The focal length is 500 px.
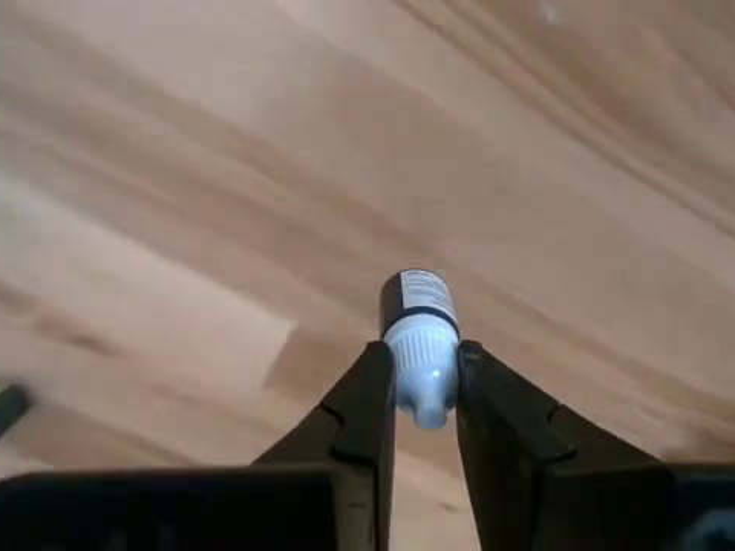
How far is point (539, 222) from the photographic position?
0.15 m

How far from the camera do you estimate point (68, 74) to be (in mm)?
144

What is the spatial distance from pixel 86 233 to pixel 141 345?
0.05m

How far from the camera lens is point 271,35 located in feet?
0.44

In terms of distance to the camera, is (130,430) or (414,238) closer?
(414,238)

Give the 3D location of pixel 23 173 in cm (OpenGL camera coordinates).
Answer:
(-11.0, 3.2, -16.0)

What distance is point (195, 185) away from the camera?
0.15m

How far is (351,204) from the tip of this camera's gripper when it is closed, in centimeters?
6.3

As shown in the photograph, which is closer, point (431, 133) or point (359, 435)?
point (359, 435)

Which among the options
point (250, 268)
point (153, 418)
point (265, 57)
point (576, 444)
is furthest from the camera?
point (153, 418)

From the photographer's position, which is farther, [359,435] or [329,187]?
[329,187]

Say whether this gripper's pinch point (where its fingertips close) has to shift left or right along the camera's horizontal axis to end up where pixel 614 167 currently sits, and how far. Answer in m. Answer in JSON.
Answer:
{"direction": "right", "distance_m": 0.058}

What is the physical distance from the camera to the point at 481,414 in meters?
0.08

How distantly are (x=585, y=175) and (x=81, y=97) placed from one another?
0.15 metres

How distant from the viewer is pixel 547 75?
13.1 centimetres

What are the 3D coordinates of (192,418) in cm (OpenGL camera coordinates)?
(-7.1, -5.8, -20.2)

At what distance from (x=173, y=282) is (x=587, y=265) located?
13.7 centimetres

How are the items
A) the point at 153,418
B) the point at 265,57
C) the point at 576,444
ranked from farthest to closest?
the point at 153,418, the point at 265,57, the point at 576,444

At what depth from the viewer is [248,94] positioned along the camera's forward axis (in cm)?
14.1

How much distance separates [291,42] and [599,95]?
0.275ft

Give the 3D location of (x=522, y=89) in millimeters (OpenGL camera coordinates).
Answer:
(42, 50, -133)

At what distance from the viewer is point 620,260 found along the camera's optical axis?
0.500ft

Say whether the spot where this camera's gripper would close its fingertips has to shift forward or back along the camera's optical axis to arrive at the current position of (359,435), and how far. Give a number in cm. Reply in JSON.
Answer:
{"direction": "back", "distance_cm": 4.4}

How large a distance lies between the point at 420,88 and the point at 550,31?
3.6cm

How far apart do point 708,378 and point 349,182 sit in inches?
5.52

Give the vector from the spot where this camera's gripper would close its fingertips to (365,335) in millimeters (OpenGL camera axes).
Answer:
(-14, -2, -66)

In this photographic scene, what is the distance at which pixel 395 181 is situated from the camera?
148mm
